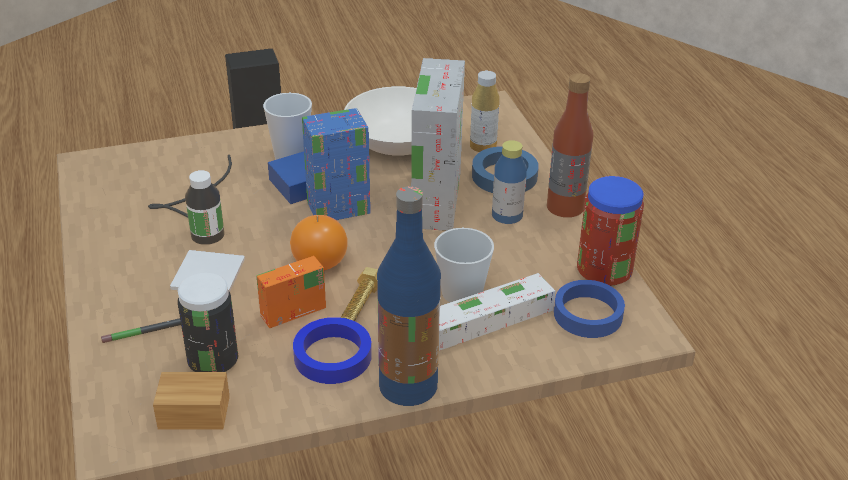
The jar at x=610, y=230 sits 149 cm from the camera.
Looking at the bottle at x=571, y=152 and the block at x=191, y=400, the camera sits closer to the block.
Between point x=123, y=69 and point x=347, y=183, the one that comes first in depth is point x=347, y=183.
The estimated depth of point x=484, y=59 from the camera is 403 cm.
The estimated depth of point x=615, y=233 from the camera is 149 cm.
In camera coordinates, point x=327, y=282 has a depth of 155 cm.
